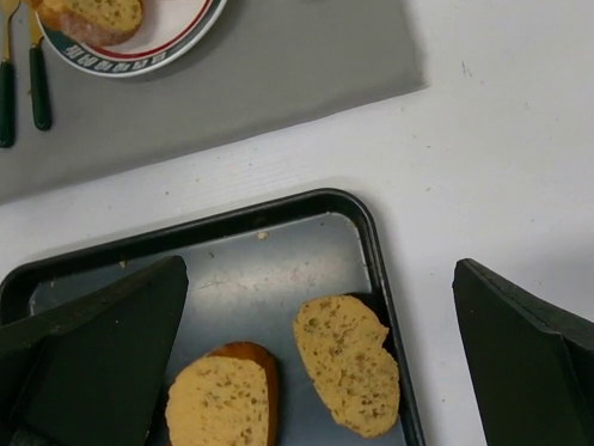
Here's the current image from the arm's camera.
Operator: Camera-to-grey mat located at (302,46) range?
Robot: 15.1 inches
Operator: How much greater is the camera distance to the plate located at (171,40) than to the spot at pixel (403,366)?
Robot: 3.3 inches
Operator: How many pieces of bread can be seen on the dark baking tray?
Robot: Two pieces
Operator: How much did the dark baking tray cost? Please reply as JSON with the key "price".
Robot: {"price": "can't tell from the photo"}
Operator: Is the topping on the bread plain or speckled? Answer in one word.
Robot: Speckled
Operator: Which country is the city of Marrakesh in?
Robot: Marrakesh is in Morocco.
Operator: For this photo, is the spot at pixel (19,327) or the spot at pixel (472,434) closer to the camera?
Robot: the spot at pixel (19,327)
